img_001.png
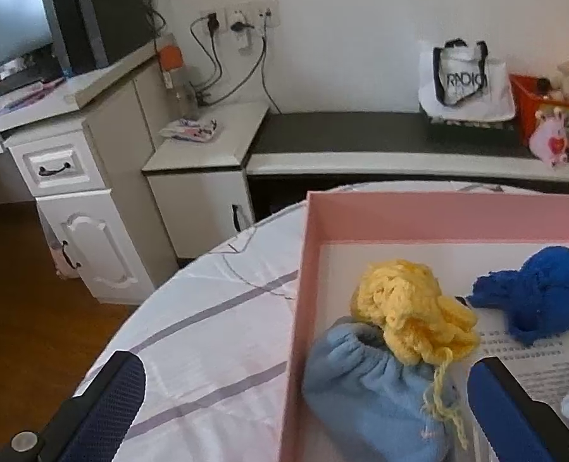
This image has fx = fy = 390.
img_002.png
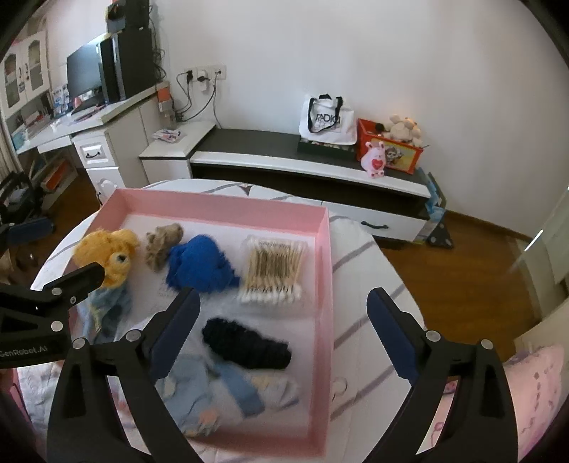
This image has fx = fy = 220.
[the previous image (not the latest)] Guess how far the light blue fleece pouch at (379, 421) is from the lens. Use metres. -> 0.219 meters from the camera.
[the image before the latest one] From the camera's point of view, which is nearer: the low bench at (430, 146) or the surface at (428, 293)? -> The surface at (428, 293).
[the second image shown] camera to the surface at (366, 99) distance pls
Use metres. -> 1.020 meters from the camera.
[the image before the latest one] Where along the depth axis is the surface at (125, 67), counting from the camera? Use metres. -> About 1.118 meters.
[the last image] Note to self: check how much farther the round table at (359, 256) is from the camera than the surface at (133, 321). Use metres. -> The round table at (359, 256) is 0.084 meters farther back.
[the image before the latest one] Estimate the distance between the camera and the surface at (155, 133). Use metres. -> 1.289 meters.
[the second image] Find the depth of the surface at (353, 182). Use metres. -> Somewhere near 1.002 meters.
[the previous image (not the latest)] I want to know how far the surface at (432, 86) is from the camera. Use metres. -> Maybe 1.074 meters.
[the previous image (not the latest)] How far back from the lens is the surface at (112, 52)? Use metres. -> Close to 1.108 meters.
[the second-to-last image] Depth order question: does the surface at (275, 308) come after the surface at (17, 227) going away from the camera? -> no
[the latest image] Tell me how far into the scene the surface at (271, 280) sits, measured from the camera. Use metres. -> I'd say 0.206 meters.
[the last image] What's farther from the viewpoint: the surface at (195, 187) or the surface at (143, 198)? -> The farther one is the surface at (195, 187).
